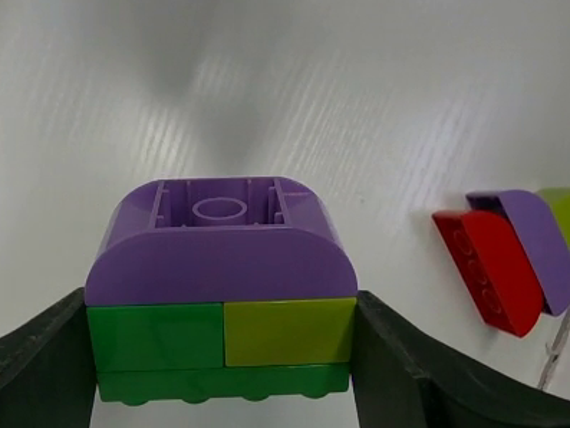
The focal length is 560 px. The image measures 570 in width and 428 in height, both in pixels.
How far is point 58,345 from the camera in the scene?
108 millimetres

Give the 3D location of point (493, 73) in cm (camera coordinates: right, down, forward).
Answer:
(10.2, -6.9, 28.5)

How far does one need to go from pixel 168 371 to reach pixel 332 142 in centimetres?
16.5

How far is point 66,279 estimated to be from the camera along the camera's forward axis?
255 millimetres

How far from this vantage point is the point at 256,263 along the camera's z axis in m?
0.125

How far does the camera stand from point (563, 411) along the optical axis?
0.229ft

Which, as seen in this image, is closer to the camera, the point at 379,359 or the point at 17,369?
the point at 17,369

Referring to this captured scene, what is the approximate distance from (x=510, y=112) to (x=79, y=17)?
0.212 metres

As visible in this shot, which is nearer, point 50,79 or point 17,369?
point 17,369

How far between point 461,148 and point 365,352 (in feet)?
0.603

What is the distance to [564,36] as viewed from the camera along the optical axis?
291 mm

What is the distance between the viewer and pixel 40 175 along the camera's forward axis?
0.252 m

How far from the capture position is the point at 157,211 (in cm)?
12.9

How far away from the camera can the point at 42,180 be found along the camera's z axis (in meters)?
0.252

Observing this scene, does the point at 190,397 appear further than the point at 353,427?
No

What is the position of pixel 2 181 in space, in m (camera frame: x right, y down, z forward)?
(-0.129, -0.015, 0.249)

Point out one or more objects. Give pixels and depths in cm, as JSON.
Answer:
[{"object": "stacked lego block", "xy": [217, 264], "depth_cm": 12.4}]

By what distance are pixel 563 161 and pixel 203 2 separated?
0.195 meters
